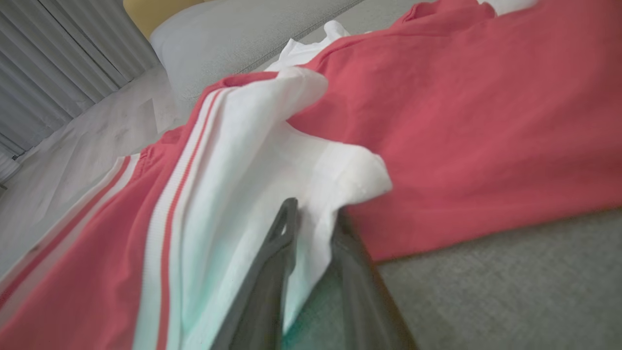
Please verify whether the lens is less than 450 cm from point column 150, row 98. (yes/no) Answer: yes
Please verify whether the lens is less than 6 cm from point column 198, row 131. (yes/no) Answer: no
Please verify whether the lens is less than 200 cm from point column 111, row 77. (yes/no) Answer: no
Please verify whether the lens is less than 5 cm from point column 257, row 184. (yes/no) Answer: no
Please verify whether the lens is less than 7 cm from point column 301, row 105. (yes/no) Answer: no
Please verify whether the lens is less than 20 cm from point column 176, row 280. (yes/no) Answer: yes
